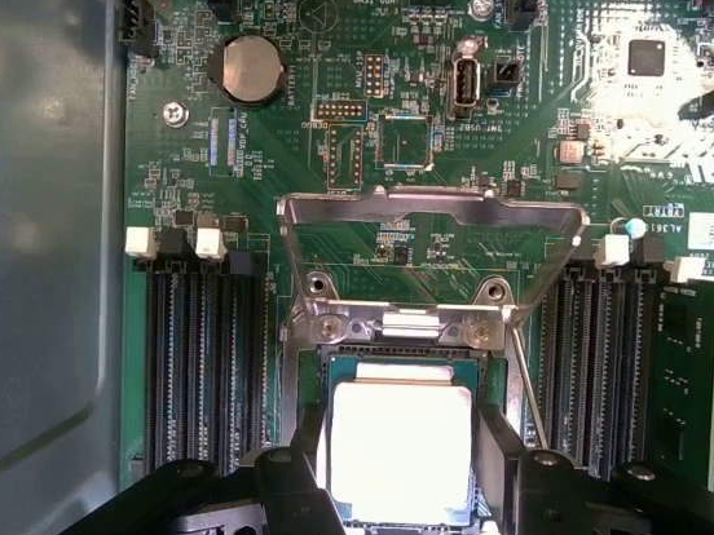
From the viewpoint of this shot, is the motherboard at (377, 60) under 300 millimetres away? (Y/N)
Y.

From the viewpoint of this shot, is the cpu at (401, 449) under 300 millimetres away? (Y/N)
Y.

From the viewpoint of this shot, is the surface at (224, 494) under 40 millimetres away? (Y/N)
N.

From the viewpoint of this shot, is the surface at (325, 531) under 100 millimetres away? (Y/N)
Y.

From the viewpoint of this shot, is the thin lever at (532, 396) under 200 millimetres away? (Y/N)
Y.

